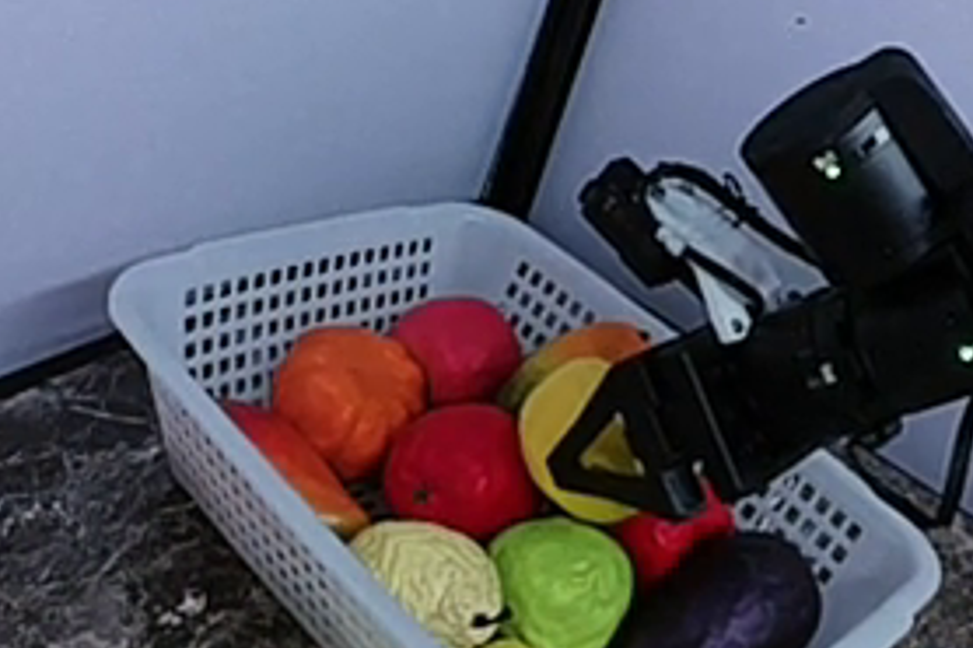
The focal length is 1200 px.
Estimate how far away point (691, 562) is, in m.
0.553
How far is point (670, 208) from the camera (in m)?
0.482
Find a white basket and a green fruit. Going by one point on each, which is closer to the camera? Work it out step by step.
White basket: pixel (218, 309), depth ≈ 57.6 cm
Green fruit: pixel (568, 579), depth ≈ 52.0 cm
Depths: 52.0 < 57.6
Closer to the camera: green fruit
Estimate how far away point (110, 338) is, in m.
0.665
